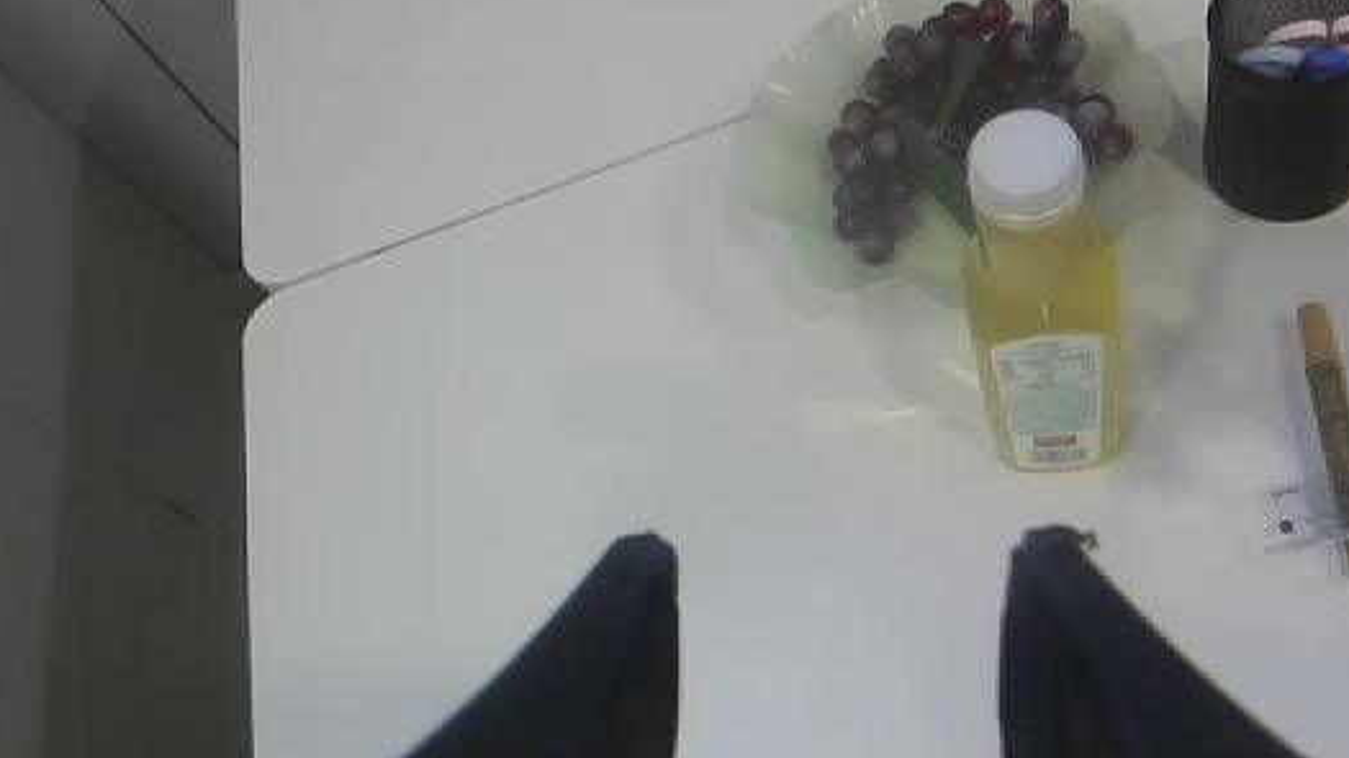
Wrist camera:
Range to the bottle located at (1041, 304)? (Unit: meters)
0.473 meters
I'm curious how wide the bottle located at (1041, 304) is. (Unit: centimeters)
6.0 centimeters
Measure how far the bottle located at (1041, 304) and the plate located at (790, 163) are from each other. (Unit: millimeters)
237 millimeters
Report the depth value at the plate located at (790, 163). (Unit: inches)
26.6 inches
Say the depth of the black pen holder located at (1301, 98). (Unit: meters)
0.555 meters
